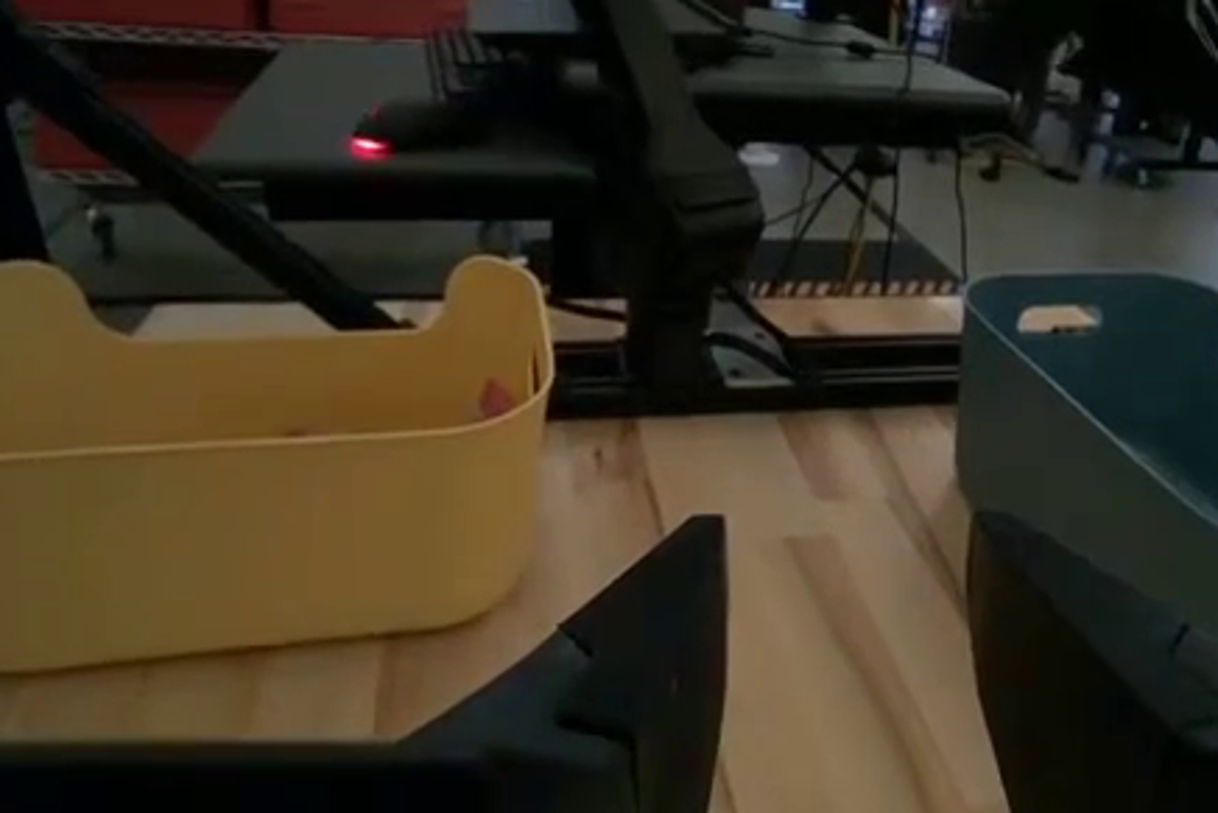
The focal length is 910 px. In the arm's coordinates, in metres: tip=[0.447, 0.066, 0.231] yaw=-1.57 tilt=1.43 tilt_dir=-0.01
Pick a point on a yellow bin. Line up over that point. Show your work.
Yellow bin: pixel (146, 498)
Where the gripper would land: below the image
Gap right in the image ~ -0.222 m
Gap up in the image ~ 0.184 m
Image right, in the arm's axes = (cos(yaw), sin(yaw)) = (cos(-1.57), sin(-1.57)) = (0.001, -1.000)
Image up, in the arm's axes = (-sin(yaw), cos(yaw)) = (1.000, 0.001)
Move = gap right * image right + gap up * image up = -0.222 * (0.001, -1.000) + 0.184 * (1.000, 0.001) = (0.184, 0.222) m
New position = tip + move = (0.447, 0.066) + (0.184, 0.222) = (0.631, 0.288) m
Length of the move = sqrt(0.184**2 + 0.222**2) = 0.288 m
Lined up already (within 0.02 m)? 0.288 >= 0.02, so no
